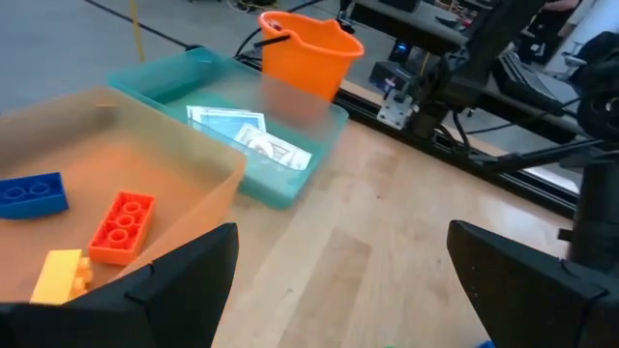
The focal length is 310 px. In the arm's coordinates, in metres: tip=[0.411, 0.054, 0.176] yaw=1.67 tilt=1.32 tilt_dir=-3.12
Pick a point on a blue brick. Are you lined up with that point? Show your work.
Blue brick: pixel (33, 197)
Spot straight below the gripper: below the image
Gap right in the image ≈ -0.206 m
Gap up in the image ≈ 0.122 m
Image right, in the arm's axes = (cos(yaw), sin(yaw)) = (cos(1.67), sin(1.67)) = (-0.099, 0.995)
Image up, in the arm's axes = (-sin(yaw), cos(yaw)) = (-0.995, -0.099)
Move = gap right × image right + gap up × image up = -0.206 × (-0.099, 0.995) + 0.122 × (-0.995, -0.099) = (-0.101, -0.217) m
New position = tip + move = (0.411, 0.054) + (-0.101, -0.217) = (0.310, -0.163) m
Distance to move = √((-0.101)² + (-0.217)²) = 0.239 m
Lined up (within 0.02 m)? 0.239 ≥ 0.02, so no
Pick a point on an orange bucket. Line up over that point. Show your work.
Orange bucket: pixel (308, 61)
Spot straight below the gripper: below the image
Gap right in the image ≈ -0.004 m
Gap up in the image ≈ 0.369 m
Image right, in the arm's axes = (cos(yaw), sin(yaw)) = (cos(1.67), sin(1.67)) = (-0.099, 0.995)
Image up, in the arm's axes = (-sin(yaw), cos(yaw)) = (-0.995, -0.099)
Move = gap right × image right + gap up × image up = -0.004 × (-0.099, 0.995) + 0.369 × (-0.995, -0.099) = (-0.367, -0.041) m
New position = tip + move = (0.411, 0.054) + (-0.367, -0.041) = (0.044, 0.013) m
Distance to move = √((-0.367)² + (-0.041)²) = 0.369 m
Lined up already (within 0.02 m)? 0.369 ≥ 0.02, so no
